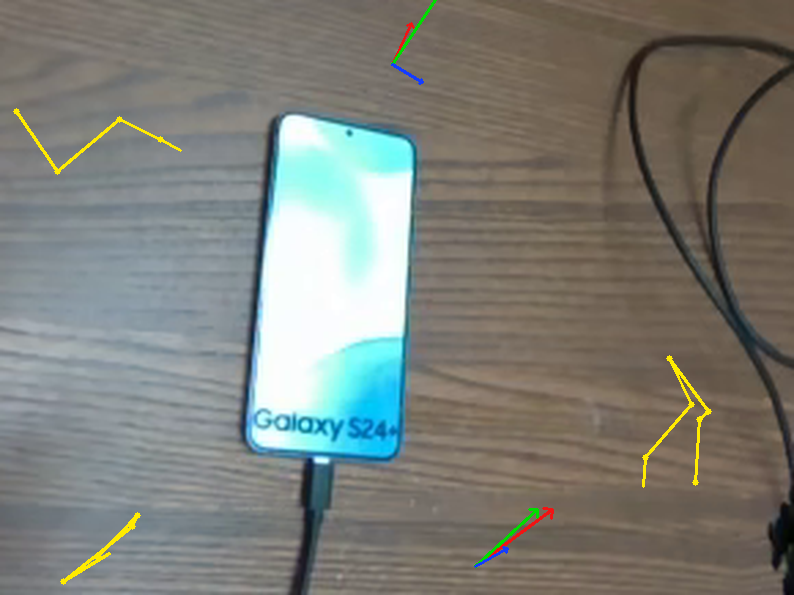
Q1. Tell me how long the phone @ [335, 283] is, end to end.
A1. around 15.7 centimeters

